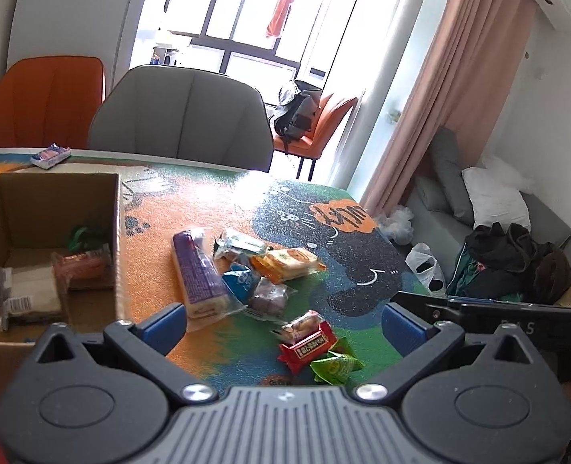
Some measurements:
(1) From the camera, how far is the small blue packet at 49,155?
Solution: 40.2cm
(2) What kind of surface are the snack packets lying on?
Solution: They are lying on a table with a colourful, patterned top.
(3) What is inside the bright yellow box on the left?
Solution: The box is brown, not yellow; it has some packets in it
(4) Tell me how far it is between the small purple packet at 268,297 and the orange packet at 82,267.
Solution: 19.2cm
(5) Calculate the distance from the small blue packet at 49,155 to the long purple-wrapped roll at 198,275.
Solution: 39.8cm
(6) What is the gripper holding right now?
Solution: Nothing, it's empty
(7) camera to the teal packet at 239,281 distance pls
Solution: 31.0cm
